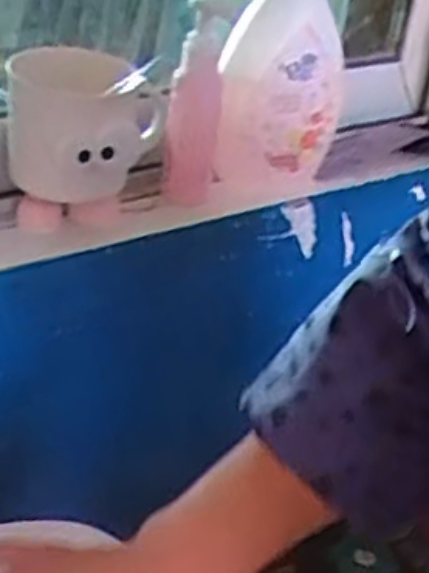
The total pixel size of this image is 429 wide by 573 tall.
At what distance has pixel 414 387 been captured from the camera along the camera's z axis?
0.408 metres

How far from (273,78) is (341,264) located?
0.180 metres

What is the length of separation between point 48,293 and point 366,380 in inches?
11.83

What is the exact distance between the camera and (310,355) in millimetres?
432

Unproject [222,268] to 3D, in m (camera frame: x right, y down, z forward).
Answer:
(0.005, -0.013, 0.758)

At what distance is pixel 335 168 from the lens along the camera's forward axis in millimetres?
836

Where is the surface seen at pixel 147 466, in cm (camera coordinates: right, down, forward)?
(-5.5, 14.9, 77.2)

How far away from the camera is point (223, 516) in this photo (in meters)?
0.439

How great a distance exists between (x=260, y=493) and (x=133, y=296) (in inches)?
11.62

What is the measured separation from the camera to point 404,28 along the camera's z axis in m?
0.942

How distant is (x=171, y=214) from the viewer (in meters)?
0.730

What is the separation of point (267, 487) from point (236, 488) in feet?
0.048

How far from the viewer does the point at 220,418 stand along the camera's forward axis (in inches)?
31.57

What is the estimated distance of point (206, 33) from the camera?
716mm

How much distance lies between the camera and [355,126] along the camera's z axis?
3.063 ft

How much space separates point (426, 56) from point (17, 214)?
468 mm

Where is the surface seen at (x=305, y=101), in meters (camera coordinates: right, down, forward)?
(0.069, -0.139, 0.761)
